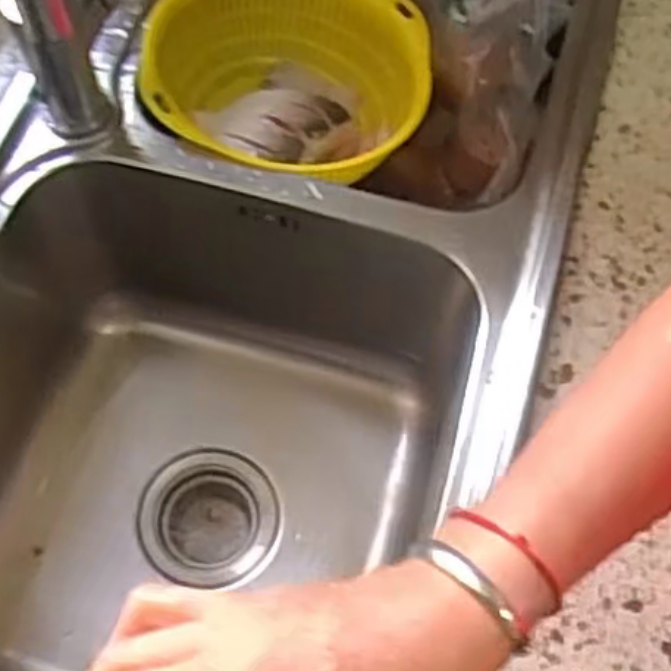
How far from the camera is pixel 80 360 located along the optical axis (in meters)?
0.815

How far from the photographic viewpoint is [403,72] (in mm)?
764

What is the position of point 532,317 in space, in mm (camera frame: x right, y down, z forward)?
(125, -11, 616)

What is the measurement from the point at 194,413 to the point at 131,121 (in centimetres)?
24.4

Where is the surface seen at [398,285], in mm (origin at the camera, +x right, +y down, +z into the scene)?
(46, -36, 705)

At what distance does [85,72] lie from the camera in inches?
25.49

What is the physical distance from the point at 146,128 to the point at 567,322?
31.9 cm

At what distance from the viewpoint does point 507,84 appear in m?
0.754

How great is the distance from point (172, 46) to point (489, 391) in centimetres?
39.2

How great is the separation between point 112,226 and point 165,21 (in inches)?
6.80

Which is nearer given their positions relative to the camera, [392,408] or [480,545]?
[480,545]

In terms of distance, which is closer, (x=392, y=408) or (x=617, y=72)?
(x=617, y=72)

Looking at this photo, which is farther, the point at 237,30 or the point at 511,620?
the point at 237,30

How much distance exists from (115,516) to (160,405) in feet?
0.312

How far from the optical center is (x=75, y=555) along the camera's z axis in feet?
2.461

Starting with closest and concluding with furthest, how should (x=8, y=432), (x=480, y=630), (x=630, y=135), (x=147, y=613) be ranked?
(x=480, y=630), (x=147, y=613), (x=630, y=135), (x=8, y=432)

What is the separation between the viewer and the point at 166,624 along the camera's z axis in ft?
1.116

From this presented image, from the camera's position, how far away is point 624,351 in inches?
14.07

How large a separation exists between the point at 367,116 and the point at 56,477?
38.3 cm

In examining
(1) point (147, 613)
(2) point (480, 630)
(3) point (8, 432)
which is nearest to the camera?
(2) point (480, 630)

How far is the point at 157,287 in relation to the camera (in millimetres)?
772

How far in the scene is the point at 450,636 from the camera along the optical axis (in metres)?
0.306

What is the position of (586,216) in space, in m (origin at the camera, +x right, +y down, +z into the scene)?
(0.170, -0.080, 0.655)
